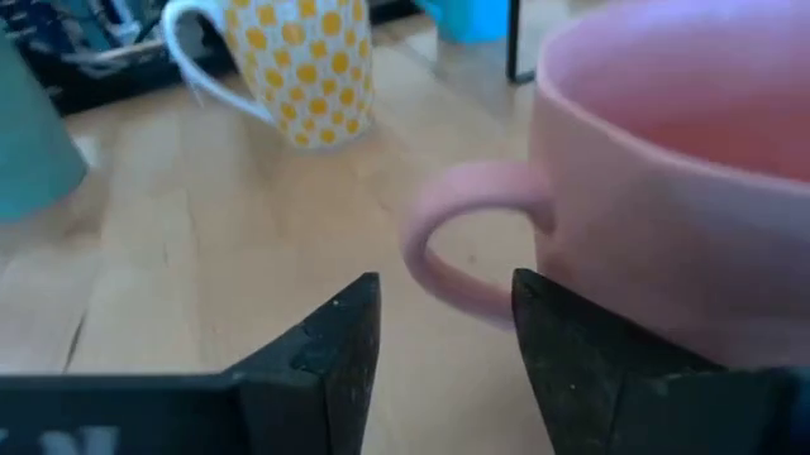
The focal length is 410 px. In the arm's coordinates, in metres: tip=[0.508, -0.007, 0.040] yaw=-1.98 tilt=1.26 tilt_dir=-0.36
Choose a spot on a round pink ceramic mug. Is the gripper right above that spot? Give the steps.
Round pink ceramic mug: at (658, 190)
Going straight down, the gripper lands at: (443, 297)
Gap right in the image ≈ 0.038 m
Gap up in the image ≈ -0.019 m (as if seen from straight overhead; perspective puts the point's pixel above the landing spot)
Image right, in the arm's axes = (cos(yaw), sin(yaw)) = (cos(-1.98), sin(-1.98)) = (-0.398, -0.917)
Image up, in the arm's axes = (-sin(yaw), cos(yaw)) = (0.917, -0.398)
Move = gap right × image right + gap up × image up = 0.038 × (-0.398, -0.917) + (-0.019) × (0.917, -0.398) = (-0.033, -0.027) m
Goal = tip + move = (0.508, -0.007) + (-0.033, -0.027) = (0.475, -0.034) m
Distance to move = √((-0.033)² + (-0.027)²) = 0.043 m
Lined up (within 0.02 m)? 0.043 ≥ 0.02, so no
